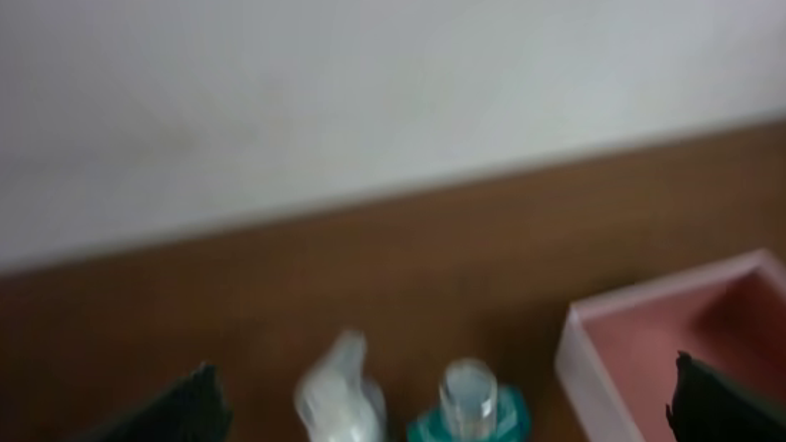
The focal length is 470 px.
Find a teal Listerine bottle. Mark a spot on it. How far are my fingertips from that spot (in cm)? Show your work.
Where the fingertips would meet: pixel (448, 386), depth: about 9.5 cm
Teal Listerine bottle: pixel (466, 438), depth: about 26.4 cm
Ahead = object depth - fingertip depth = 26.4 - 9.5 = 16.9 cm
Right of the fingertips: about 0.9 cm
Down from the fingertips: about 8.9 cm
Straight-line distance = sqrt(ahead^2 + right^2 + down^2) = sqrt(16.9^2 + 0.9^2 + 8.9^2) = 19.1 cm
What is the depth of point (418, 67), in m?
0.523
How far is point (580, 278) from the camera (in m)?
0.521
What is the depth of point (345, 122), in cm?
54.8
